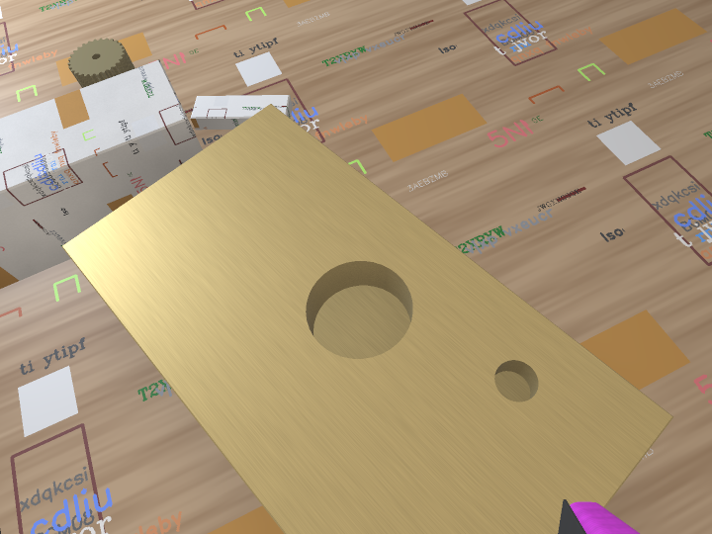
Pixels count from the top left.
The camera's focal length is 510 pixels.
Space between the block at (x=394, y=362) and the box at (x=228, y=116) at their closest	0.035 meters
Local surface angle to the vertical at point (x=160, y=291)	90 deg
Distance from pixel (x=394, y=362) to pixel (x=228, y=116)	0.202 meters
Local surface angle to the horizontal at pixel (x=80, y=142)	0 deg
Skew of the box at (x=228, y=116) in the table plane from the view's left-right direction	3 deg
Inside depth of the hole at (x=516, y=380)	0.012 meters
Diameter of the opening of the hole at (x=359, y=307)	0.041 meters
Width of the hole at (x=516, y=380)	0.015 meters
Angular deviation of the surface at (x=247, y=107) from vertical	90 deg
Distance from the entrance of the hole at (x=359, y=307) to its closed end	0.021 meters
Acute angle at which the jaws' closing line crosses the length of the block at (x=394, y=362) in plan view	46 deg
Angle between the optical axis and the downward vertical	30 deg
